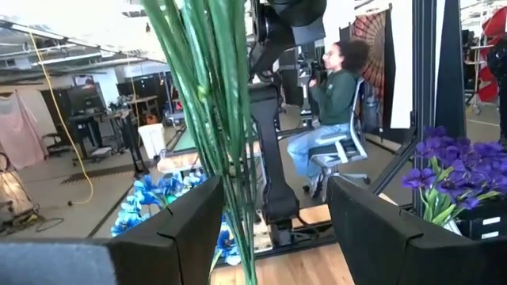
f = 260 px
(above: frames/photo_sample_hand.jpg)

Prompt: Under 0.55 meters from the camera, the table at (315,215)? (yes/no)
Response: no

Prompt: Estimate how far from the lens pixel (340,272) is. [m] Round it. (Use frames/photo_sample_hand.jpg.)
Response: 0.5 meters

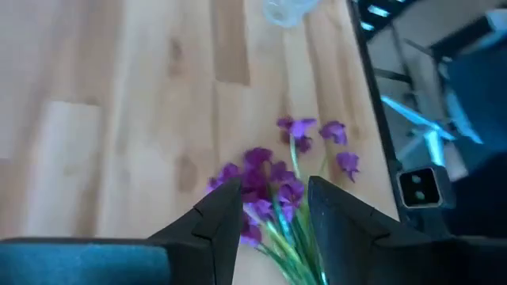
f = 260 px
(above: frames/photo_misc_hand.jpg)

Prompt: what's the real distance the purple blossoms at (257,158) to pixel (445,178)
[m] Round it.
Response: 0.2 meters

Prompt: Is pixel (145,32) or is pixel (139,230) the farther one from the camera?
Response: pixel (145,32)

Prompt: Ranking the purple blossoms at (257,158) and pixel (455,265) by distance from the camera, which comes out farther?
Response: the purple blossoms at (257,158)

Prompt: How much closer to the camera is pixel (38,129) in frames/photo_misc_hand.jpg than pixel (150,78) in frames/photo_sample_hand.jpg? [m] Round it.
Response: 4.7 meters

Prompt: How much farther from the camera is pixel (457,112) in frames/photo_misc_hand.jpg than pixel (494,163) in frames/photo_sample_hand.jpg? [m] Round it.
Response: 1.0 meters

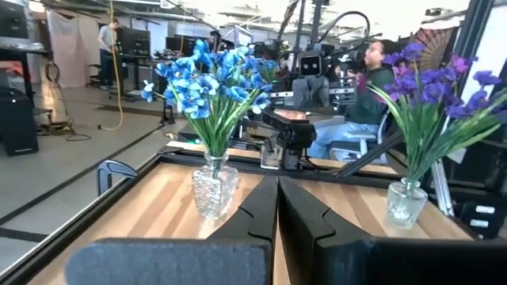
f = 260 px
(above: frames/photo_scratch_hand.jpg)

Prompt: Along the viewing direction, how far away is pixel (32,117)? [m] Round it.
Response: 2.6 meters

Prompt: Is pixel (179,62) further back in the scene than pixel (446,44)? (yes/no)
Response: no

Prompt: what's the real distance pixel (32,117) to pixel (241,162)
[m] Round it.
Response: 3.0 meters

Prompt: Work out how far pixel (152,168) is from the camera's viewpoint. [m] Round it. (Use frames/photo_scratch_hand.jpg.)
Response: 0.7 meters

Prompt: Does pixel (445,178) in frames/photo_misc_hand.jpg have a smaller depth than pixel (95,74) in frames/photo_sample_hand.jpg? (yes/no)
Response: yes

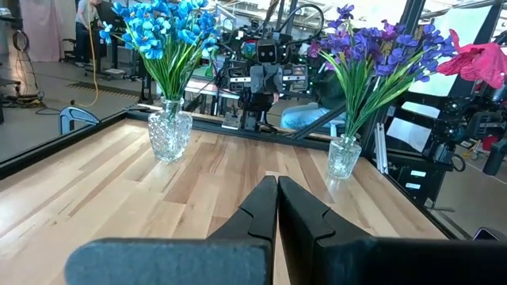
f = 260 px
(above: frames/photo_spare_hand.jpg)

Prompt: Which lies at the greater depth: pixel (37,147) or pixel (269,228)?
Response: pixel (37,147)

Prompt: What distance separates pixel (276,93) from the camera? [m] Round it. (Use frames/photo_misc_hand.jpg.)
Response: 0.3 meters

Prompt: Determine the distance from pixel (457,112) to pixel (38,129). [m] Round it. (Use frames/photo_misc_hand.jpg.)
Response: 1.6 meters

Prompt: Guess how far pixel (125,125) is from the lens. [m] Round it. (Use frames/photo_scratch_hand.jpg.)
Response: 3.9 meters

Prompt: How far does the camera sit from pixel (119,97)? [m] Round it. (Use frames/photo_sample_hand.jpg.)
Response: 4.9 meters

